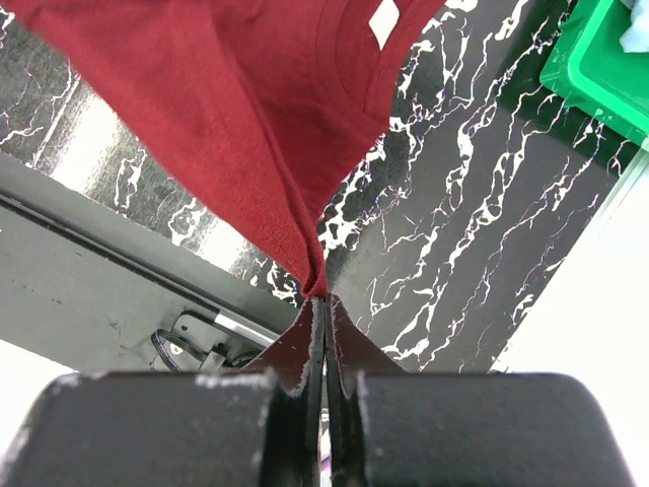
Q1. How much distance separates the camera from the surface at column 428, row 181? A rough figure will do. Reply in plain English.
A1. The depth is 41cm.

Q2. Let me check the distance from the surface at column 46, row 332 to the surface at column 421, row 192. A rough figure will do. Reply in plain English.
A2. 40cm

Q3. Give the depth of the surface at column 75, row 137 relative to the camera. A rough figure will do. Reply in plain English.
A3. I'd say 35cm.

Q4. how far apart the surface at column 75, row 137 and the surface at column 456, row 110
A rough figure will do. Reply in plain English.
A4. Roughly 36cm.

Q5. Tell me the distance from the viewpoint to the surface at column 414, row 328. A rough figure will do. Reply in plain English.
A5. Estimated at 44cm.

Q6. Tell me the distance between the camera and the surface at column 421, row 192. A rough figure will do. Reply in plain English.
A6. About 41cm.

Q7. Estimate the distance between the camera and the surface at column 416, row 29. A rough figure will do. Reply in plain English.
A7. It's roughly 37cm from the lens.

